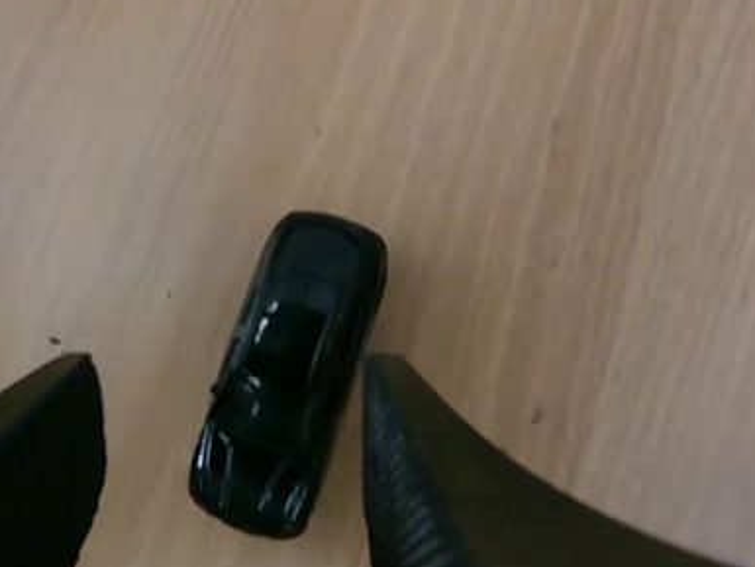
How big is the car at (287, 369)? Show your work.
Physical size ~ 6.7 cm
Edge pixels: (236, 529), (337, 218)
Apparent size = sqrt((337 - 236)**2 + (529 - 218)**2) = 327 px
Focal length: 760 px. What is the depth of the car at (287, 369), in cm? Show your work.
Distance from the camera = focal length * physical size / apparent size = 760 * 6.7 / 327 = 15.6 cm
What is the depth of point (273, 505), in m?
0.152
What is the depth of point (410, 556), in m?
0.078
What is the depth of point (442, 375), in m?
0.170
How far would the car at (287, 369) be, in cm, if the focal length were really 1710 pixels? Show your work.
Distance from the camera = focal length * physical size / apparent size = 1710 * 6.7 / 327 = 35.0 cm
